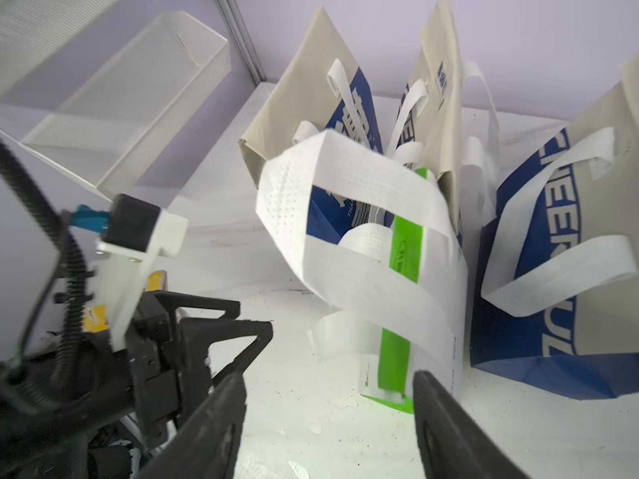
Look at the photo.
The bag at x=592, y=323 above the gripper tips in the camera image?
Yep.
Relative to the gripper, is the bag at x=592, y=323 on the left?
Nope.
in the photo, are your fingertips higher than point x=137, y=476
Yep.
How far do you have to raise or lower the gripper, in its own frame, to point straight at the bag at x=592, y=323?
3.3 centimetres down.
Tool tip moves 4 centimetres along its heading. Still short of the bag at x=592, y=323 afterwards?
Yep.
